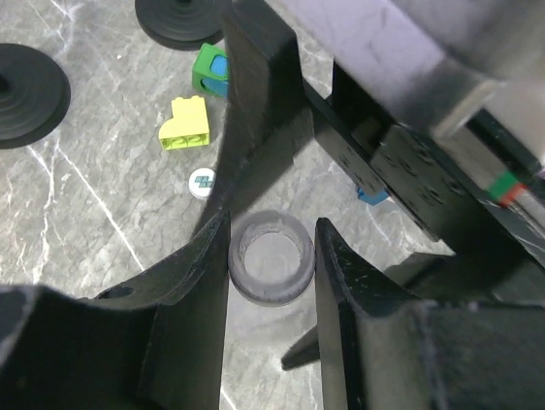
With sorted(objs, key=lambda o: o.x), would the yellow-green block at (187, 130) appear before or after a detection at the image's centre column? Answer: before
The yellow-green block at (187, 130) should sit in the middle of the final image. Trimming is not allowed, only adding canvas: which side, left or right? Answer: left
